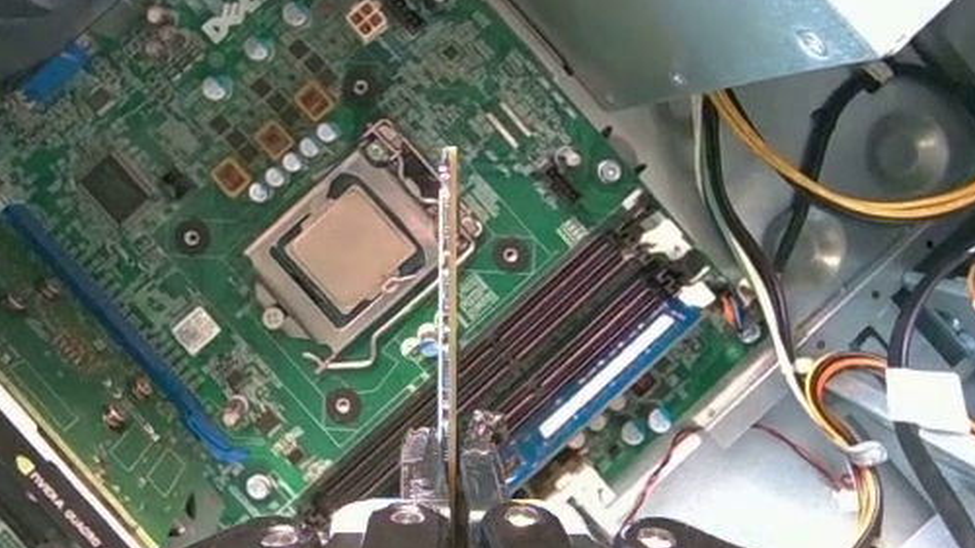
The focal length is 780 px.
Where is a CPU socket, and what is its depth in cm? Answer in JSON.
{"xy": [350, 256], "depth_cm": 25.3}
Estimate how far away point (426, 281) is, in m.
0.26
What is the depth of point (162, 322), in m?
0.26
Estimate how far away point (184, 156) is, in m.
0.26
